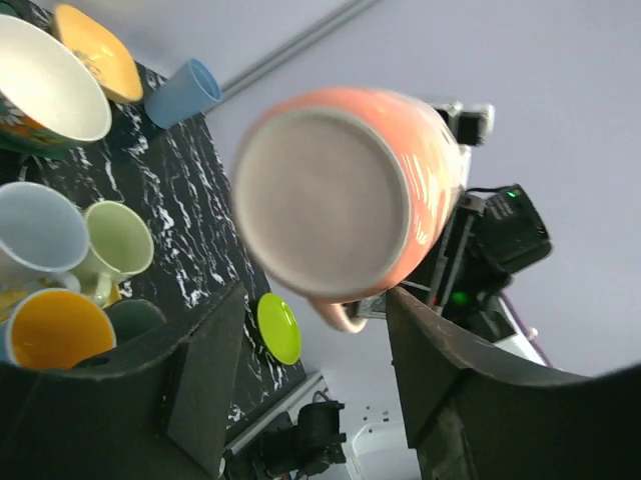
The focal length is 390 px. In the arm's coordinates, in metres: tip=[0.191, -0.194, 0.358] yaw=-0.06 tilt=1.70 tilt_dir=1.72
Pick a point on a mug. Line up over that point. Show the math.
Mug: pixel (346, 179)
Going straight down, the gripper lands at: (316, 294)
Error right in the picture ≈ -0.031 m (measured parallel to the ground, though from here the point appears right of the landing spot)
Error up in the picture ≈ 0.012 m
Picture right, in the arm's axes = (cos(yaw), sin(yaw)) = (cos(-0.06), sin(-0.06)) = (0.998, -0.060)
Picture up, in the arm's axes = (-sin(yaw), cos(yaw)) = (0.060, 0.998)
Move = error right * picture right + error up * picture up = -0.031 * (0.998, -0.060) + 0.012 * (0.060, 0.998) = (-0.030, 0.014) m
New position = tip + move = (0.191, -0.194) + (-0.030, 0.014) = (0.161, -0.180) m
Distance to move = sqrt((-0.030)^2 + 0.014^2) = 0.033 m
Lined up already (within 0.02 m)? 0.033 >= 0.02, so no
